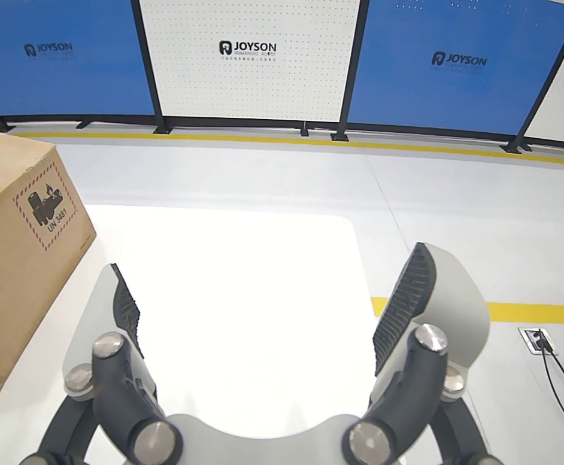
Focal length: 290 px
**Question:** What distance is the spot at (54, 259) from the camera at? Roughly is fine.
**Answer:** Around 0.4 m

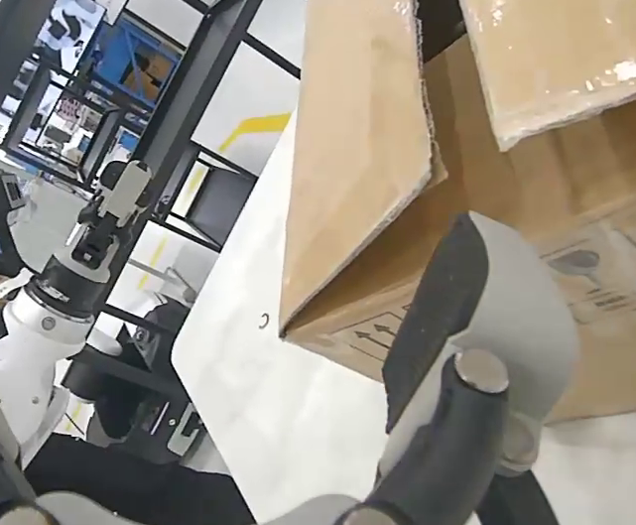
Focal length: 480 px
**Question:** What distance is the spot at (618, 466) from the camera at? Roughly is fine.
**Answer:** Around 0.3 m

